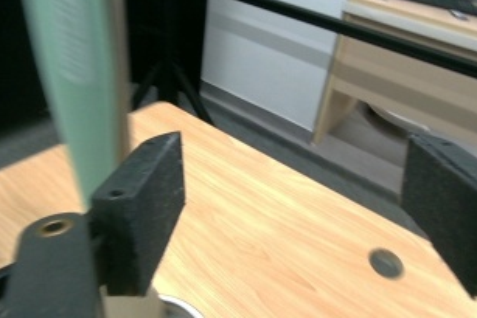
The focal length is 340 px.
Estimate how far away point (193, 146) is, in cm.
64.5
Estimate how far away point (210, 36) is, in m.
1.832
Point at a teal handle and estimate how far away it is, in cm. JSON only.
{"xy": [76, 62], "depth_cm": 8.7}
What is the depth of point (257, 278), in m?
0.436
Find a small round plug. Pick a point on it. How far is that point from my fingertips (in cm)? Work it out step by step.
Where the fingertips would meet: pixel (291, 151), depth ≈ 11.2 cm
Small round plug: pixel (386, 264), depth ≈ 47.8 cm
Ahead = object depth - fingertip depth = 47.8 - 11.2 = 36.6 cm
Right of the fingertips ≈ 16.3 cm
Down from the fingertips ≈ 18.3 cm
Distance = sqrt(ahead^2 + right^2 + down^2) = sqrt(36.6^2 + 16.3^2 + 18.3^2) = 44.0 cm
